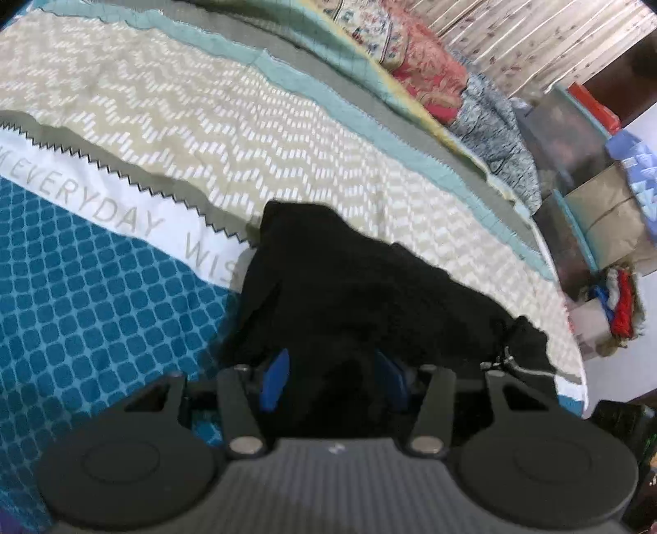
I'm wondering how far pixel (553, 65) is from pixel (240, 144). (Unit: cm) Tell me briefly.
I get 161.1 centimeters.
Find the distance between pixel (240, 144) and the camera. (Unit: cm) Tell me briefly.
It's about 25.4 centimeters away.
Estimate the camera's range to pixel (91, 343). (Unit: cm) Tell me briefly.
I'd say 11.5 centimeters.
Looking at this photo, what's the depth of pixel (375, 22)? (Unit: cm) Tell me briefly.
Estimated at 47.7 centimeters.
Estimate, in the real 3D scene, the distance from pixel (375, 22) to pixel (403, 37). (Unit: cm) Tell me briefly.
About 7.4 centimeters.
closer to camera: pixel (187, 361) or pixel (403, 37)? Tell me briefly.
Pixel (187, 361).
